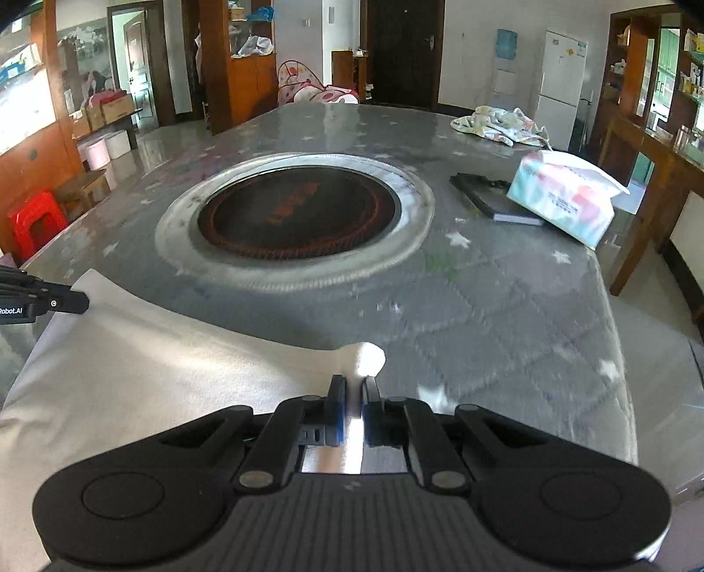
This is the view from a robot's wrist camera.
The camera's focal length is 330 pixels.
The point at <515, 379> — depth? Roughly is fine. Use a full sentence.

The camera is separated from the point at <515, 379> by 7in.

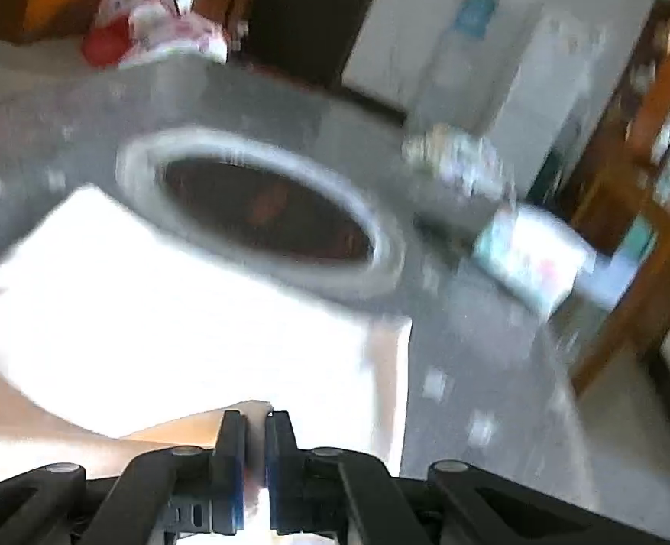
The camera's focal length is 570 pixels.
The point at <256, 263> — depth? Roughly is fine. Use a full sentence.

The camera is separated from the point at <256, 263> by 19in.

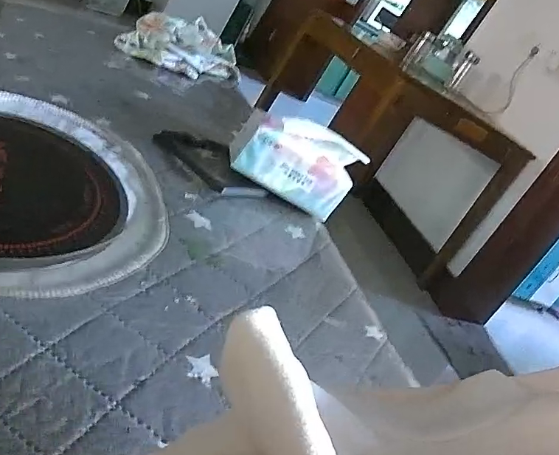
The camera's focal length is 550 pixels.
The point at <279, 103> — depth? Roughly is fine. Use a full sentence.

The camera is separated from the point at <279, 103> by 148in.

